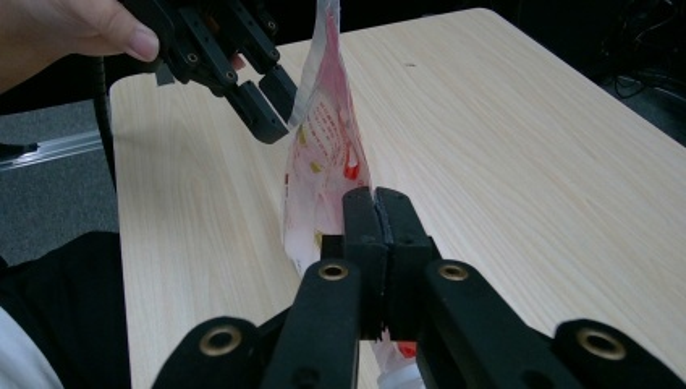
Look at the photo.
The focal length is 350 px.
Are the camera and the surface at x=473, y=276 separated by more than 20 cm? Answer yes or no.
no
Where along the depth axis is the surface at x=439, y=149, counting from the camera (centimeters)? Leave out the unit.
38.8
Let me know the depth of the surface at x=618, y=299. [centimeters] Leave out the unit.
29.2
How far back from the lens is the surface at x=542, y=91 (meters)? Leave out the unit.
0.456
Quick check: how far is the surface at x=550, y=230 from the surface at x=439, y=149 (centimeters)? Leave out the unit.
13.6
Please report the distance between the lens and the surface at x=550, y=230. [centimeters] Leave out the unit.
32.9
